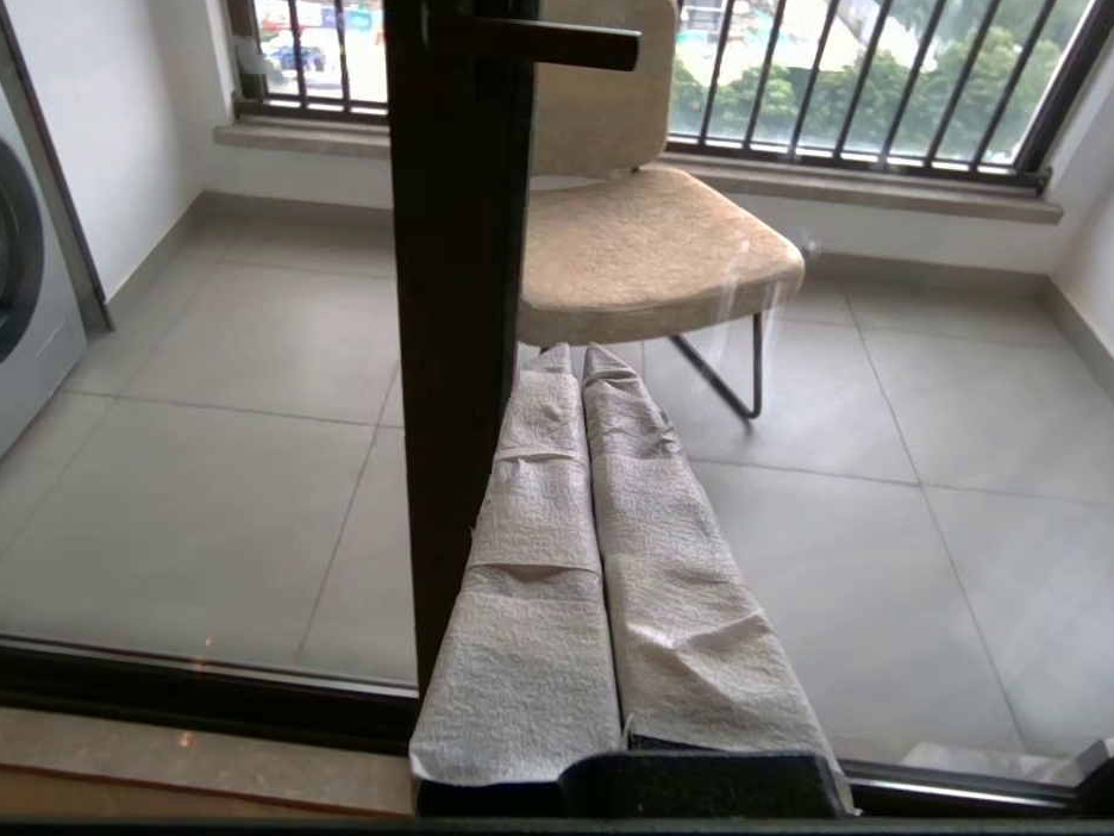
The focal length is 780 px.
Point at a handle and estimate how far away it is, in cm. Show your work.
Pixel: (539, 41)
Edge pixels: (430, 33), (639, 51)
Apparent size = sqrt((639 - 430)**2 + (51 - 33)**2) = 210 px
Real size ~ 11.6 cm
Depth = focal length * real size / apparent size = 780 * 11.6 / 210 = 43.1 cm
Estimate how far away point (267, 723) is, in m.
1.172
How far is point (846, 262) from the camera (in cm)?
220.9
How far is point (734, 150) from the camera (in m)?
2.147
